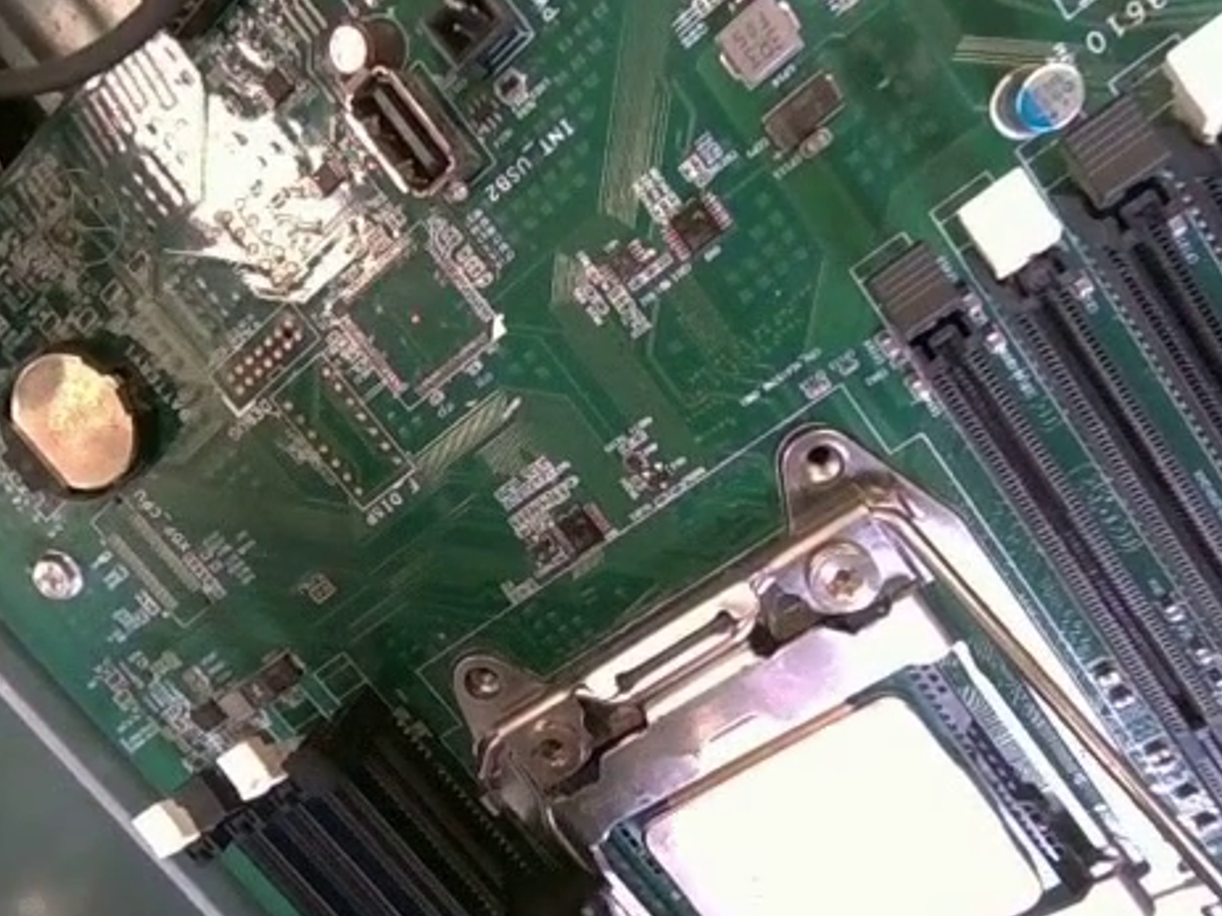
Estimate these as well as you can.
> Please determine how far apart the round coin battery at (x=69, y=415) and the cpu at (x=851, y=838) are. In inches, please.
4.8 inches
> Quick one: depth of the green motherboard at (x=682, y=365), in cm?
12.9 centimetres
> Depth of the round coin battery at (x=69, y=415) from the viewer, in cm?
14.6 centimetres
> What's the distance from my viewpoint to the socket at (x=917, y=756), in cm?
13.4 centimetres
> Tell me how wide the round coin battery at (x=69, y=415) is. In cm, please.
2.1 centimetres
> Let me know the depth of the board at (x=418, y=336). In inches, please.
5.3 inches
